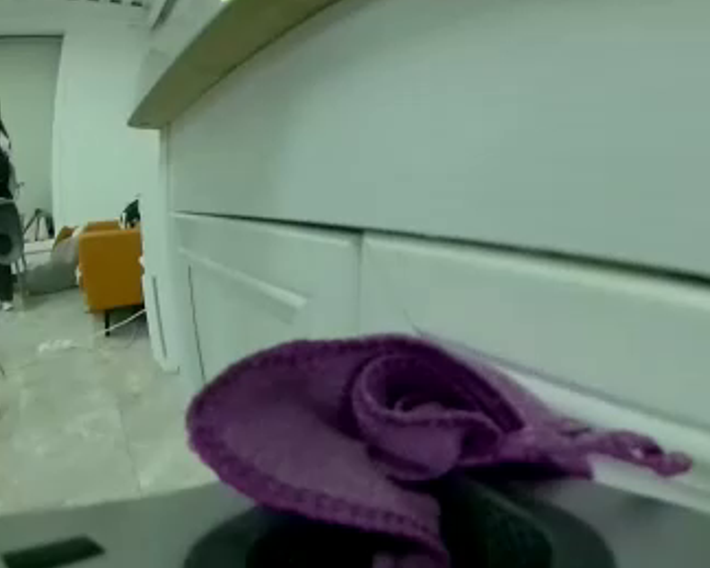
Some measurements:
Prompt: Tell me the distance between the camera and the cabinet panel at pixel column 678, row 165. Tell me briefly.
Response: Maybe 4.6 cm.

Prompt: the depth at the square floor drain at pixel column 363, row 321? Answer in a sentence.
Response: I don't see any square floor drain in this image.

Prompt: What is the depth value of the cloth at pixel column 362, row 428? Tell me briefly.
Response: 9.6 cm or so.

